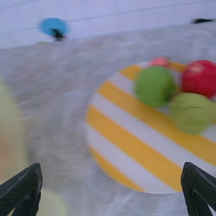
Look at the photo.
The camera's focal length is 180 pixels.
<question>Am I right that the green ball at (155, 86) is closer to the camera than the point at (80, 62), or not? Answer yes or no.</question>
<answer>Yes</answer>
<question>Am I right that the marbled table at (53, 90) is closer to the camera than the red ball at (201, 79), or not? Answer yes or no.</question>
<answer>No</answer>
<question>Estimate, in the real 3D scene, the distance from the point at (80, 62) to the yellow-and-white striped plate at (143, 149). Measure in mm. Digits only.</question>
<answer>266</answer>
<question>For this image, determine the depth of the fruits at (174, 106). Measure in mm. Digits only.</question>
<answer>277</answer>
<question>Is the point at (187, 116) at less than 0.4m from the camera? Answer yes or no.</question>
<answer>Yes</answer>
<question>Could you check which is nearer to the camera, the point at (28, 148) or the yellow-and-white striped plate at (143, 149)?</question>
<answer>yellow-and-white striped plate at (143, 149)</answer>
